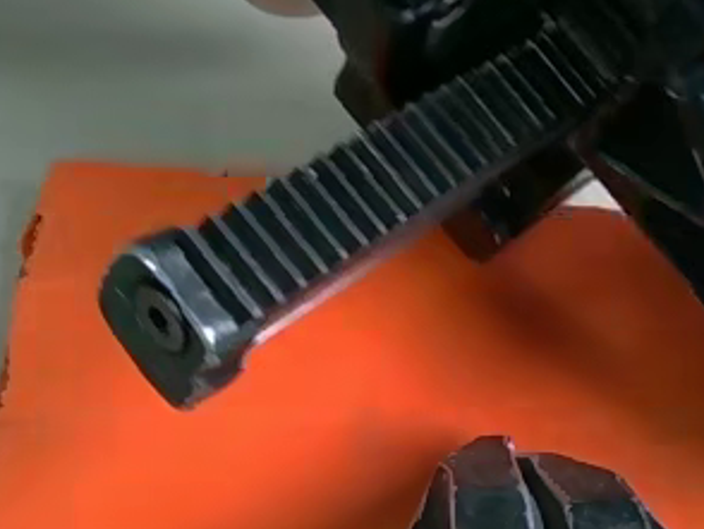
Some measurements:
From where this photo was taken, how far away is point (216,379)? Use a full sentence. Point (216,379) is at a depth of 8.1 centimetres.
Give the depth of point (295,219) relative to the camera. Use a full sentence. Seen from the camera, point (295,219) lies at a depth of 8.4 centimetres.
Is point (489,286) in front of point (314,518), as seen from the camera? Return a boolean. False
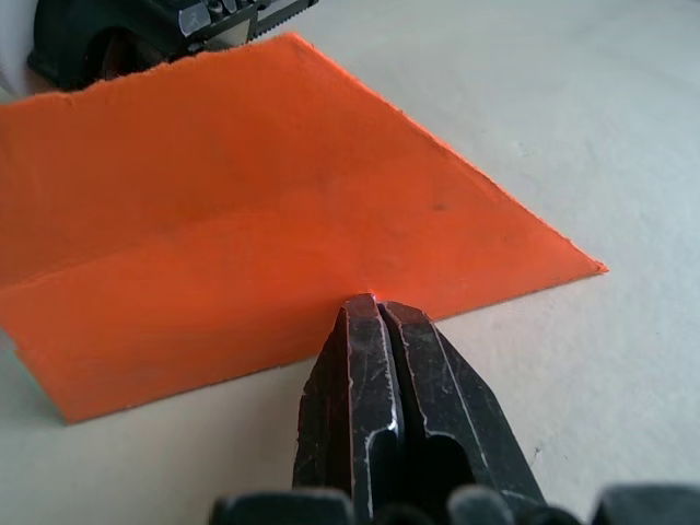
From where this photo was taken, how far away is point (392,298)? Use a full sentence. Point (392,298) is at a depth of 10.5 centimetres.
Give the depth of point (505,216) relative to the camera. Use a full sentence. Seen from the camera, point (505,216) lies at a depth of 10.0 centimetres.
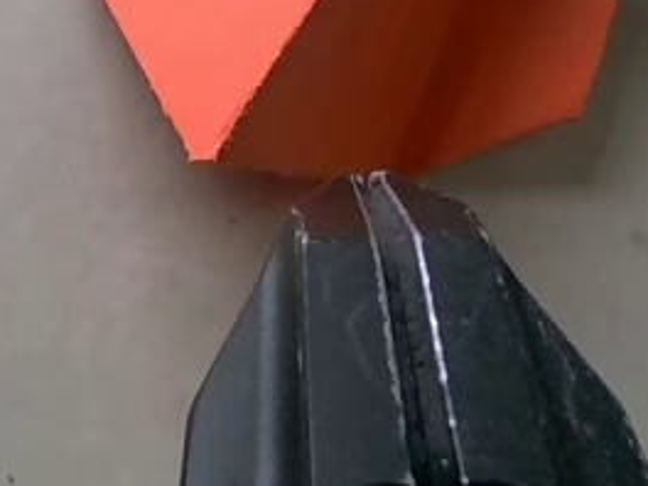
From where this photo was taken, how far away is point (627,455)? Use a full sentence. Point (627,455) is at a depth of 6.5 centimetres.
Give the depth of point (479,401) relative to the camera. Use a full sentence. Seen from the camera, point (479,401) lies at a depth of 6.4 centimetres.
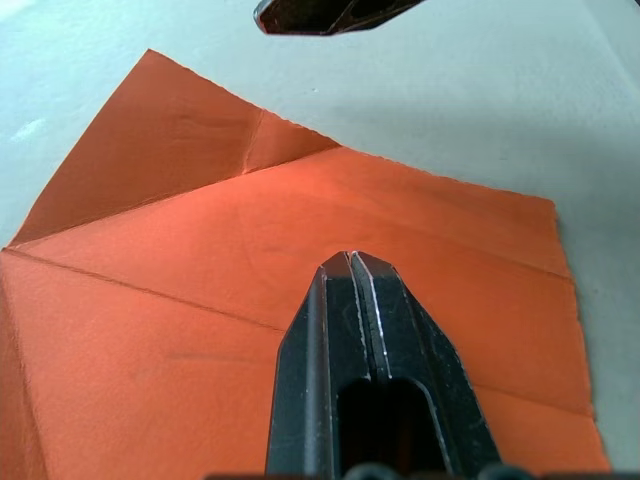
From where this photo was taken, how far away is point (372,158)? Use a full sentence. Point (372,158) is at a depth of 13.5 centimetres.
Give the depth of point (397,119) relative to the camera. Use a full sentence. Seen from the camera, point (397,119) lies at a depth of 15.1 centimetres.
